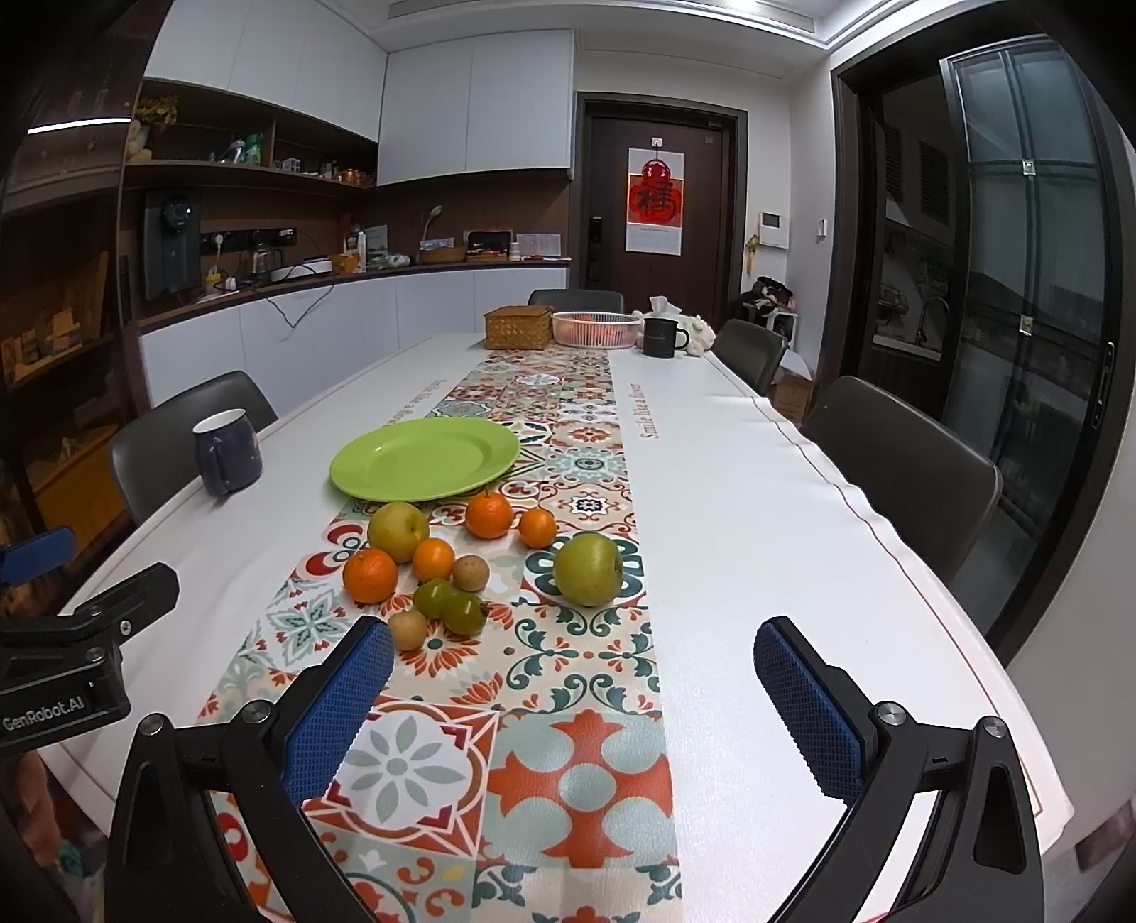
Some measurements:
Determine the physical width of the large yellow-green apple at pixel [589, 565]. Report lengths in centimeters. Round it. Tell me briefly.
Probably around 5 centimetres.
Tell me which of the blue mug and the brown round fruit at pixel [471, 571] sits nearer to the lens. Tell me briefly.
The brown round fruit, it seems.
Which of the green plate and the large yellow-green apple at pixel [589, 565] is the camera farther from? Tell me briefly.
It would be the green plate.
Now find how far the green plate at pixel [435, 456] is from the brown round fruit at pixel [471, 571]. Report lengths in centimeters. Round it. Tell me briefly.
Around 24 centimetres, point to point.
